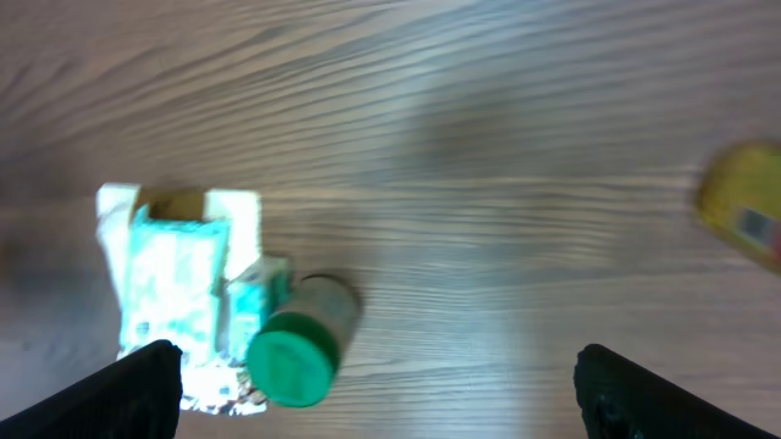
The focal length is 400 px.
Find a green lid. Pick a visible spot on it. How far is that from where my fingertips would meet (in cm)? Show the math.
Where the fingertips would meet: pixel (386, 363), depth ≈ 9.5 cm
Green lid: pixel (291, 361), depth ≈ 27.1 cm
Forward = object depth − fingertip depth = 27.1 − 9.5 = 17.6 cm
Right of the fingertips ≈ -6.6 cm
Down from the fingertips ≈ 6.4 cm
Straight-line distance = √(forward² + right² + down²) = √(17.6² + (-6.6)² + 6.4²) = 19.9 cm
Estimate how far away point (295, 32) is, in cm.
28.0
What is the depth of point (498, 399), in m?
0.348
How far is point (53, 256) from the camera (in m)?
0.398
